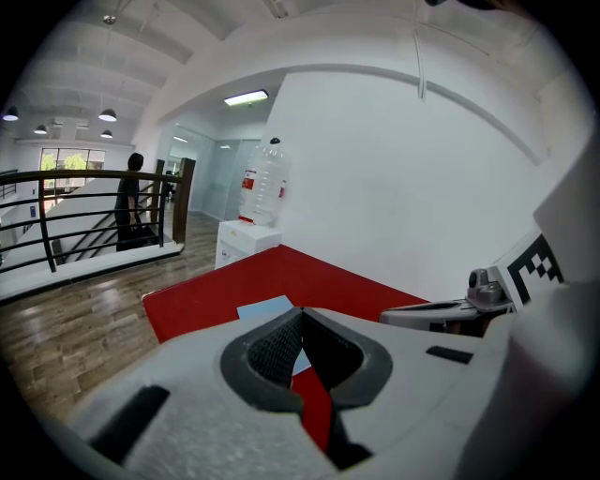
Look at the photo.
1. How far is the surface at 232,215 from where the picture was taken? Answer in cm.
About 372.5 centimetres
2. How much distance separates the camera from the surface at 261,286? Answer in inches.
About 19.0 inches
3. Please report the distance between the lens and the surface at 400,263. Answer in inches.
About 28.1 inches
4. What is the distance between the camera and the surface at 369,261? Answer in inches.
About 30.6 inches
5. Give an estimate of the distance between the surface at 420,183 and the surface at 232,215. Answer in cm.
About 405.1 centimetres
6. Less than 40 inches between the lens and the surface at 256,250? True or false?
True
